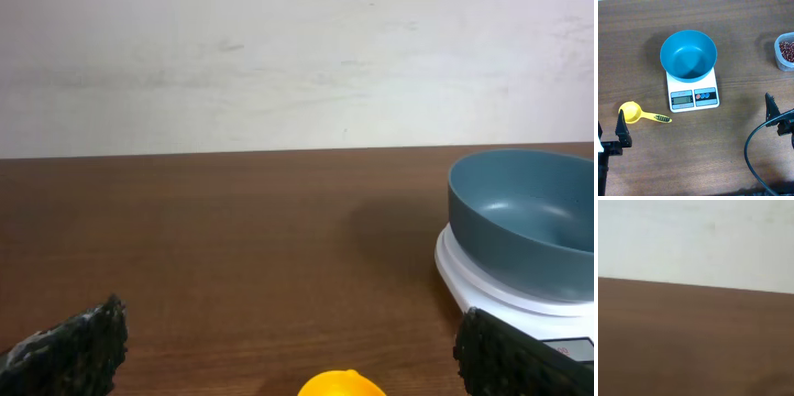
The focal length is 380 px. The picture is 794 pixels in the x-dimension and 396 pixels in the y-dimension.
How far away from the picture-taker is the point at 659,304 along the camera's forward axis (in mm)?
567

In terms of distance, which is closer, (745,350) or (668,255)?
(745,350)

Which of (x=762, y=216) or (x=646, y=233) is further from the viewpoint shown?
(x=646, y=233)

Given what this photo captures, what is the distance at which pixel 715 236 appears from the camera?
0.599 meters

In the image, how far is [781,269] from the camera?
60.3 centimetres

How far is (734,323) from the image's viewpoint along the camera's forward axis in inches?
20.45

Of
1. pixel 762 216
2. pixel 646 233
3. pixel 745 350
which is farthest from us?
pixel 646 233

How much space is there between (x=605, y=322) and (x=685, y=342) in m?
0.119

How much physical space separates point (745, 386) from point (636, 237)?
0.329 meters

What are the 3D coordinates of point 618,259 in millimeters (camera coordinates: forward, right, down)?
(641, -128, -62)

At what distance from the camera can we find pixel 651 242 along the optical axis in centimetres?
61.9

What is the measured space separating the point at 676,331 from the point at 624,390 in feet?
0.436

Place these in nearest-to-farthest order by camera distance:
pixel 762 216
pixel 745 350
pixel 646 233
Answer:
pixel 745 350 < pixel 762 216 < pixel 646 233

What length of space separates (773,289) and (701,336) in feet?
0.619

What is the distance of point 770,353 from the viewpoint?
452mm

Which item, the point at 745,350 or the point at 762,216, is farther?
the point at 762,216

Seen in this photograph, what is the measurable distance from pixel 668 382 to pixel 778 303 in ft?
0.843

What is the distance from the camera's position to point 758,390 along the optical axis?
38.6 centimetres

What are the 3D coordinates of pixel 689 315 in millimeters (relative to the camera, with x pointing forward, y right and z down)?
(538, -9, 26)

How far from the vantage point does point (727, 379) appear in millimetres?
404

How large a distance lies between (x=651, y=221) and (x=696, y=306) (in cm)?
15.3

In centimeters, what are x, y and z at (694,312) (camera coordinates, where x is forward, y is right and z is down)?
(55.0, -0.1, 2.1)

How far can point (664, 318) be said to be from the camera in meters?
0.525
